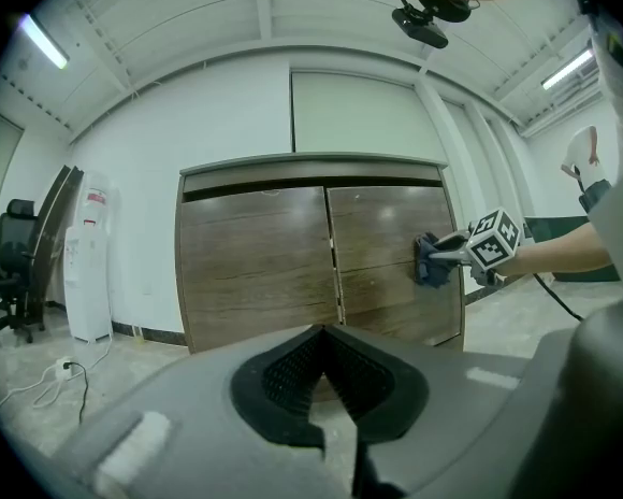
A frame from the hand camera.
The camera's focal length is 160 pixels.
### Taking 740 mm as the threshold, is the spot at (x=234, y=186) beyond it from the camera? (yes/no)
no

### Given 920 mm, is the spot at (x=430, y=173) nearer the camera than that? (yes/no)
yes

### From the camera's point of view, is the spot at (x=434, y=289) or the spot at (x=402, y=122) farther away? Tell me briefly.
That's the spot at (x=402, y=122).

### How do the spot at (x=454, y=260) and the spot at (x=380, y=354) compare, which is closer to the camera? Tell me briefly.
Looks like the spot at (x=380, y=354).

